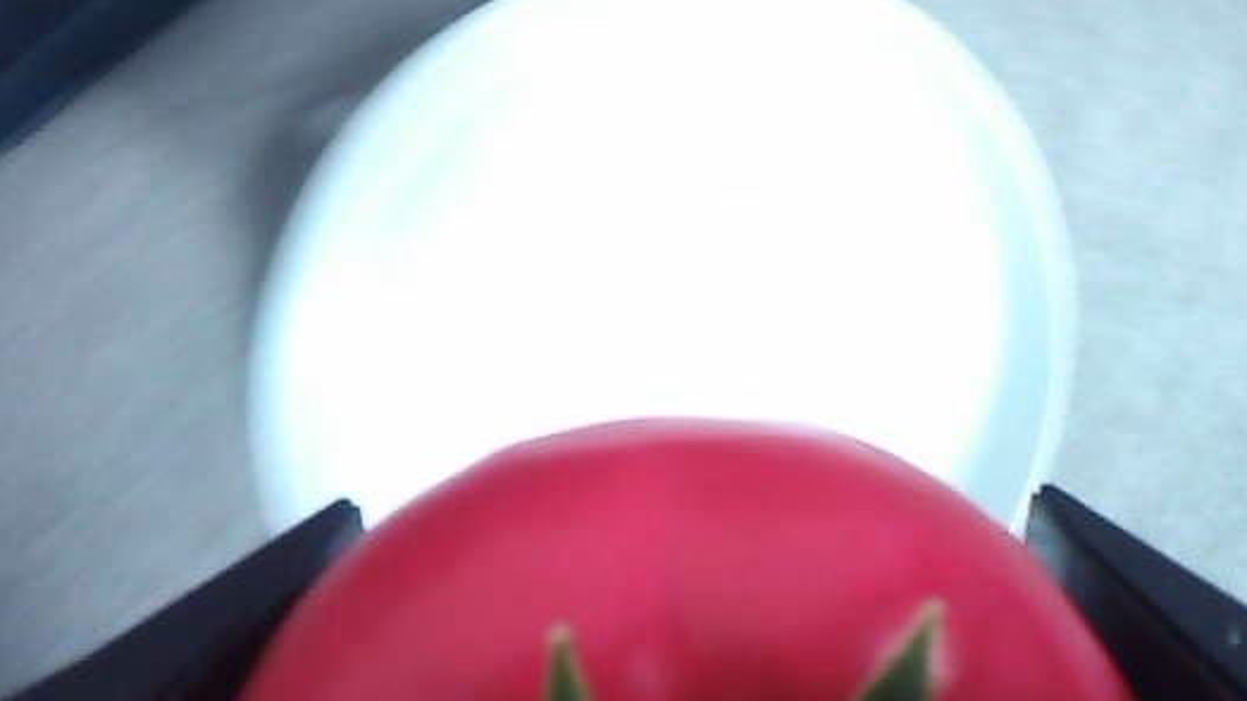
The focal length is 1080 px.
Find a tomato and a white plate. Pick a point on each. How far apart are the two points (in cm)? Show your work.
Tomato: pixel (697, 633), depth ≈ 7.8 cm
White plate: pixel (664, 218), depth ≈ 25.5 cm
Offset across the image ≈ 3.8 cm
Depth offset = 25.5 − 7.8 = 17.7 cm
Total distance = √(offset across the image² + depth offset²) = √(3.8² + 17.7²) = 18.1 cm
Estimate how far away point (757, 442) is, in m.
0.093
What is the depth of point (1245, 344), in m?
0.309
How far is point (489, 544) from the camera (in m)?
0.083
